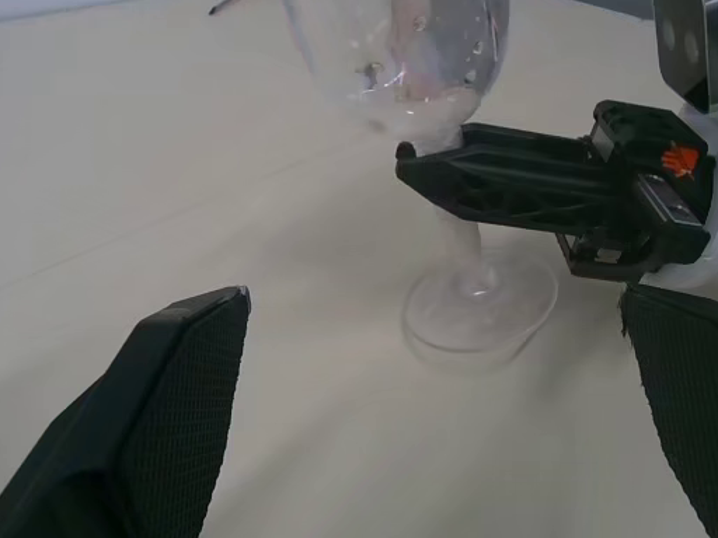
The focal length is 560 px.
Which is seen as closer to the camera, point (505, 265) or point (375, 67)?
point (375, 67)

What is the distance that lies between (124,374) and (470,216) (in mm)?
142

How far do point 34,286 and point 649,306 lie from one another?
275 millimetres

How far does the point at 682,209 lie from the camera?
0.164m

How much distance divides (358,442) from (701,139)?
0.162m

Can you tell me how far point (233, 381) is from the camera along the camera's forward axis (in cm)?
9.5

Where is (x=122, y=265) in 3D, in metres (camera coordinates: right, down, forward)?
(-0.119, -0.002, 0.286)

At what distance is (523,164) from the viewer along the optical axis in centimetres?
18.1

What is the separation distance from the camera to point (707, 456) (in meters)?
0.074

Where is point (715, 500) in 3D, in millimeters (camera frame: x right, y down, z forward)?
(49, 32, 72)

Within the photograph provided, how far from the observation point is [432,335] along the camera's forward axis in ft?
0.820

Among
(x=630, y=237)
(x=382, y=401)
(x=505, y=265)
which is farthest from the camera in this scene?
(x=505, y=265)

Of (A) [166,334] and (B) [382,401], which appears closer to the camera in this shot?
(A) [166,334]

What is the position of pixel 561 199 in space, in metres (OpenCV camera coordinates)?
(0.066, -0.023, 0.175)

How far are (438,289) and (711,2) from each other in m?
0.165

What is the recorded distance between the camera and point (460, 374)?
0.234 metres

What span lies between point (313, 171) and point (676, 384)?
11.53 inches

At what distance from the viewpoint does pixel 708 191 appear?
0.556 ft

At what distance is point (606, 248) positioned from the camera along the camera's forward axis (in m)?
0.183

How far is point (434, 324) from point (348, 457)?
7.7 cm

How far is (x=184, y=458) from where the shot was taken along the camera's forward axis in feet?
0.239

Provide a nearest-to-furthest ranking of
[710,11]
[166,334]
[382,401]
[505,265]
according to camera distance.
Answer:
[166,334] → [710,11] → [382,401] → [505,265]
